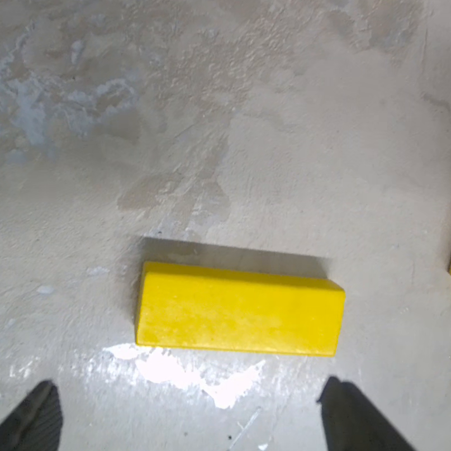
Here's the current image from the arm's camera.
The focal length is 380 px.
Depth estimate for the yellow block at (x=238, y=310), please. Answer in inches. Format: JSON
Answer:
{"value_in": 6.3}
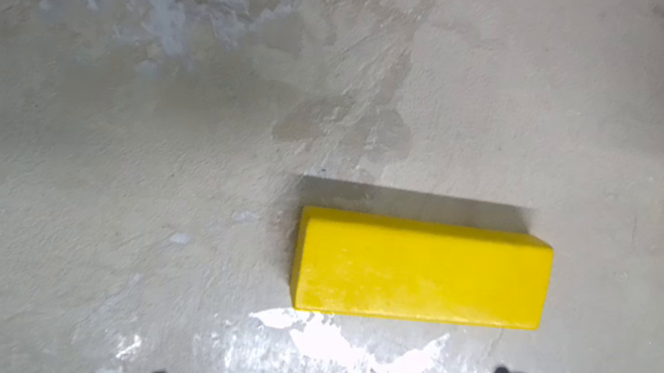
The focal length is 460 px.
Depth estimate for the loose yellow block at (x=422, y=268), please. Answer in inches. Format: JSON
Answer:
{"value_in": 6.2}
